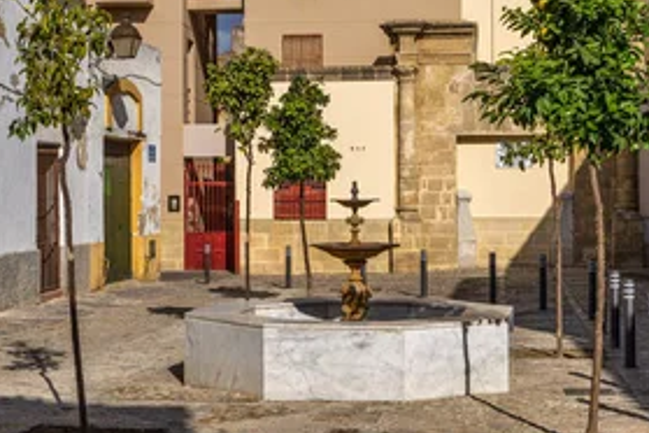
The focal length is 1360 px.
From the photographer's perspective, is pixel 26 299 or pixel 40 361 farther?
pixel 26 299

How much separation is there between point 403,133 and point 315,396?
19411mm

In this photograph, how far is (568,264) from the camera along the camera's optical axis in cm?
3104

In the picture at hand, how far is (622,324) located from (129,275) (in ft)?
43.4

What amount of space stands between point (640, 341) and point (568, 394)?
191 inches

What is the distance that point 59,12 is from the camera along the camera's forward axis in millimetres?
10057

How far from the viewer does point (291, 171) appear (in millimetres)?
22677

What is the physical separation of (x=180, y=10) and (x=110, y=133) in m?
9.03

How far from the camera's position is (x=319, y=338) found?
1134 centimetres

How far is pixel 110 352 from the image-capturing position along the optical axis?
1537 centimetres

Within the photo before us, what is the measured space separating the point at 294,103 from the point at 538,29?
454 inches

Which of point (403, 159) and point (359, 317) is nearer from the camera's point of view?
point (359, 317)

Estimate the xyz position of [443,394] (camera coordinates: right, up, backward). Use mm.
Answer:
(995, -1496, -11508)

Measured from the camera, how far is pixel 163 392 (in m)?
12.1

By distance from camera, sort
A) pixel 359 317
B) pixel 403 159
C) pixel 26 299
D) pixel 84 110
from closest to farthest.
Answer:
pixel 84 110
pixel 359 317
pixel 26 299
pixel 403 159

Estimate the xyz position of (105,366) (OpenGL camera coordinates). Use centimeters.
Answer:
(-228, -156, -1414)

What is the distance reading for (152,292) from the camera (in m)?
24.6

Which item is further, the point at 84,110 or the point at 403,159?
the point at 403,159

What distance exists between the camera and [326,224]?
3044 cm

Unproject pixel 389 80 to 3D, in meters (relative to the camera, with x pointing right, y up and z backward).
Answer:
(1.47, 3.07, -30.80)

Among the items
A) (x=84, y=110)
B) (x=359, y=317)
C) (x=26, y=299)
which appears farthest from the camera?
(x=26, y=299)

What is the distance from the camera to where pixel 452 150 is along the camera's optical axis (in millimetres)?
30545

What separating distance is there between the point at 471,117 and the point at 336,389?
20083 mm
